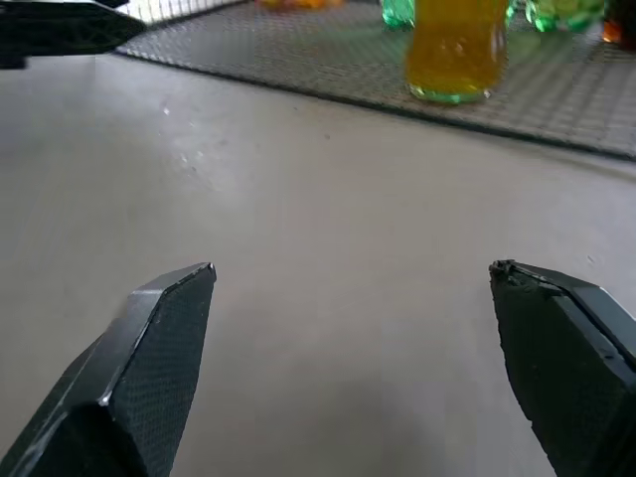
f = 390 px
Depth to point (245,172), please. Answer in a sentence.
Point (245,172) appears at a camera distance of 0.19 meters.

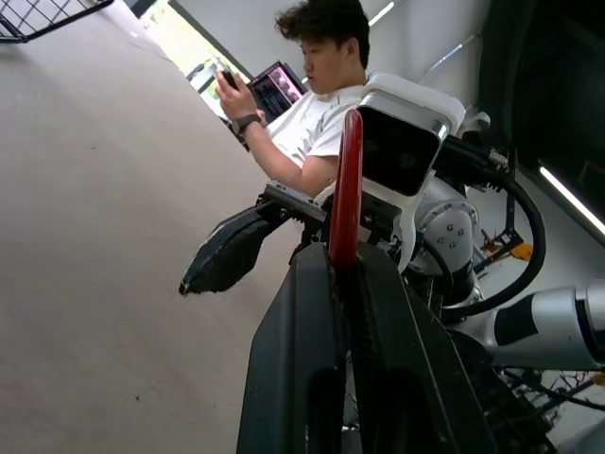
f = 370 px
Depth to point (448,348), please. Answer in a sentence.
Point (448,348) appears at a camera distance of 0.06 meters.

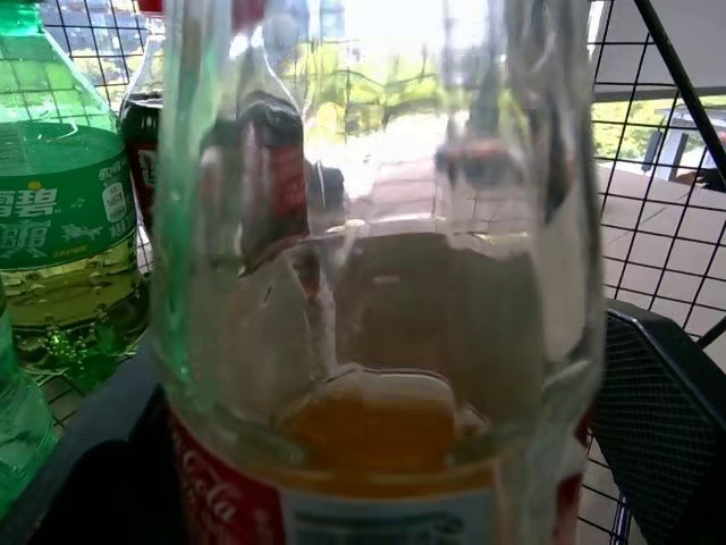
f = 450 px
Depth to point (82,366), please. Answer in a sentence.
Point (82,366) appears at a camera distance of 0.18 meters.

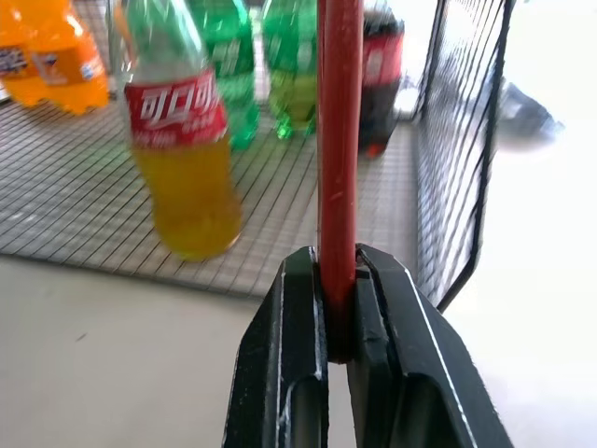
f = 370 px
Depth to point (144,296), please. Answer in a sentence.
Point (144,296) appears at a camera distance of 0.22 meters.

